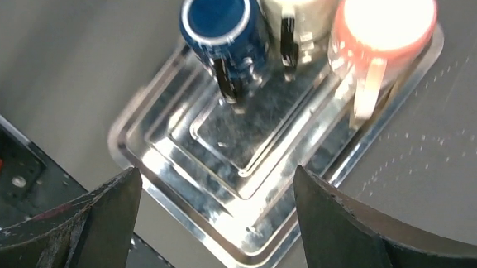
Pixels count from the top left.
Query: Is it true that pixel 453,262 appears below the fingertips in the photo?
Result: yes
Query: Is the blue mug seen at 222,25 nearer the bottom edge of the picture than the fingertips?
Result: no
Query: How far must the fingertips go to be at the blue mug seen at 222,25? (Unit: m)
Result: 0.212
